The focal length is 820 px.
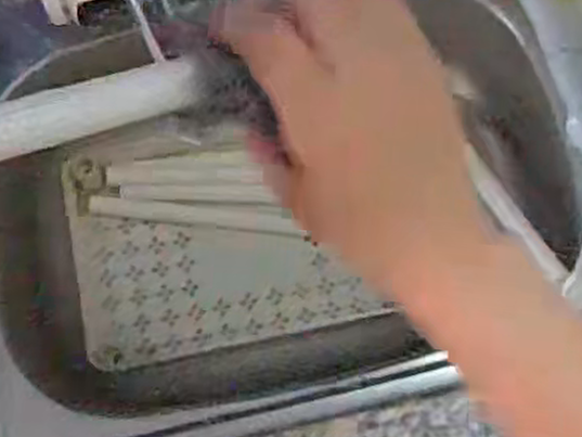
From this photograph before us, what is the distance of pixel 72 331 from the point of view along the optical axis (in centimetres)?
64.9

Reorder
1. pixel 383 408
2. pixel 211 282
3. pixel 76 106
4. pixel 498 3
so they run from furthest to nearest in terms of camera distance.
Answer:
pixel 211 282 → pixel 498 3 → pixel 383 408 → pixel 76 106

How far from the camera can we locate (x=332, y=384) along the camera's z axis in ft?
2.035

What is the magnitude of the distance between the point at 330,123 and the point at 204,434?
299mm

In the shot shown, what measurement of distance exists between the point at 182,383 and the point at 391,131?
289 mm

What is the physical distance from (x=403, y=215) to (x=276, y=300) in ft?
0.468

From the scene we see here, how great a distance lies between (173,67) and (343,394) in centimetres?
37.8

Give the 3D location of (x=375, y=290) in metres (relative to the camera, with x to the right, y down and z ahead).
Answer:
(0.076, 0.064, 0.744)

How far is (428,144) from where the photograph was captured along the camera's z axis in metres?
0.727

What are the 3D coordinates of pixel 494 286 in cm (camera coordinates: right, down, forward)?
(17.2, 5.7, 69.5)

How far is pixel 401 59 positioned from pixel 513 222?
172 mm

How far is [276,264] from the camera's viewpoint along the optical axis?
0.775 m

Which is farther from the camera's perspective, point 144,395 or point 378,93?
point 378,93

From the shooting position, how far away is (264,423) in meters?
0.621

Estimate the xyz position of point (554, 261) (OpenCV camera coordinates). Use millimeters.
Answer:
(212, 35, 663)

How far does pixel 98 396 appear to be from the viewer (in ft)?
2.071

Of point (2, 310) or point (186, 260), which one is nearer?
point (2, 310)

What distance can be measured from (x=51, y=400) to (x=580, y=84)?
0.488 meters

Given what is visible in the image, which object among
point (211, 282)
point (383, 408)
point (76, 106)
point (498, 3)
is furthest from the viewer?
point (211, 282)

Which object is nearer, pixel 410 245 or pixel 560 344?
pixel 560 344

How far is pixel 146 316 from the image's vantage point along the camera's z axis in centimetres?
77.0

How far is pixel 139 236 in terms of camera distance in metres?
0.787

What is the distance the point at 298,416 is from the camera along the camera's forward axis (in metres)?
0.619
